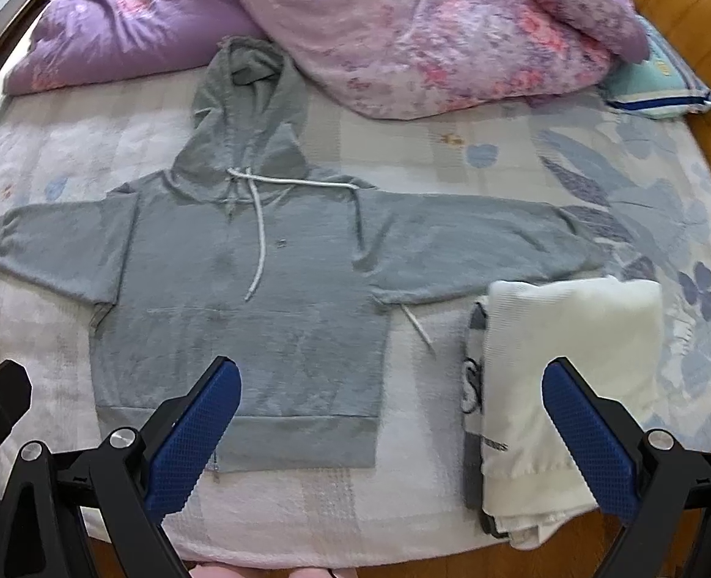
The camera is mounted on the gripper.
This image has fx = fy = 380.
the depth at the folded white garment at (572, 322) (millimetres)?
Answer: 472 millimetres
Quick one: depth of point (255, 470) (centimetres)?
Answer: 61.8 centimetres
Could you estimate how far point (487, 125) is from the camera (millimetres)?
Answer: 826 millimetres
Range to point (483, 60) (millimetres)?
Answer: 718 millimetres
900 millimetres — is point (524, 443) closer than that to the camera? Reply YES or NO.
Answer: YES
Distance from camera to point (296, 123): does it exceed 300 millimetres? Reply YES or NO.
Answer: YES
